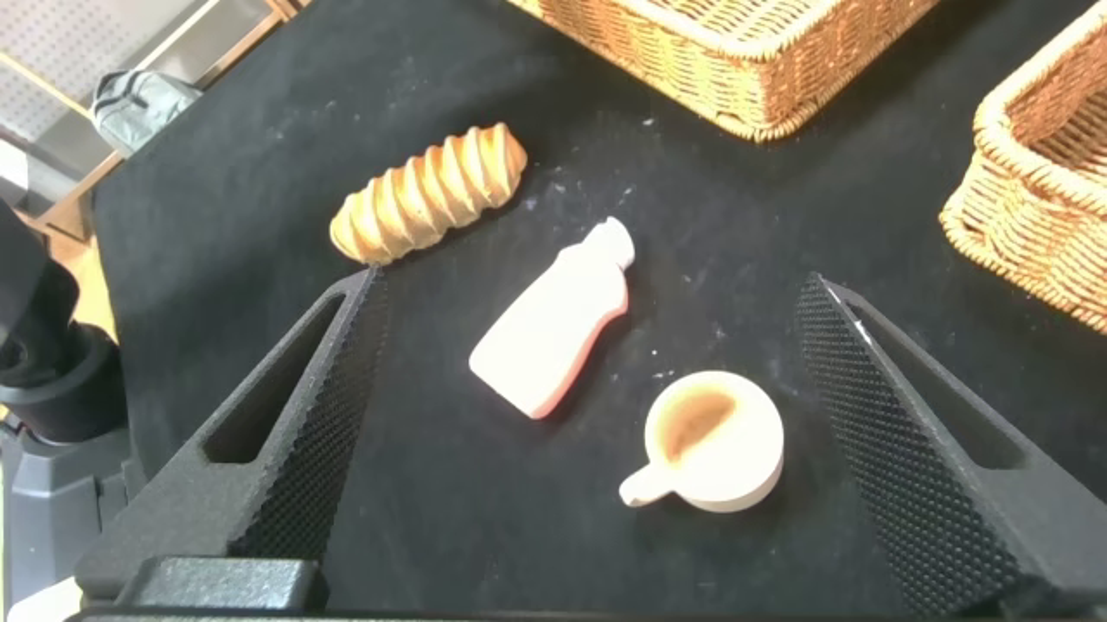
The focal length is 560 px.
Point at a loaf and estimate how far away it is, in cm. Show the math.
Location: (429, 187)
Endpoints: (336, 247), (522, 146)
Size in pixels = √((522 - 336)² + (247 - 146)²) = 212 px
True size ≈ 14.6 cm
Distance from the camera = focal length × true size / size in pixels = 560 × 14.6 / 212 = 38.6 cm
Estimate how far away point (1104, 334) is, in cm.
22.8
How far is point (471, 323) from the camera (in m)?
0.354
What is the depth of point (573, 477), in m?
0.286
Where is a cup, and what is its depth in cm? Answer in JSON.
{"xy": [713, 443], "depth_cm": 26.7}
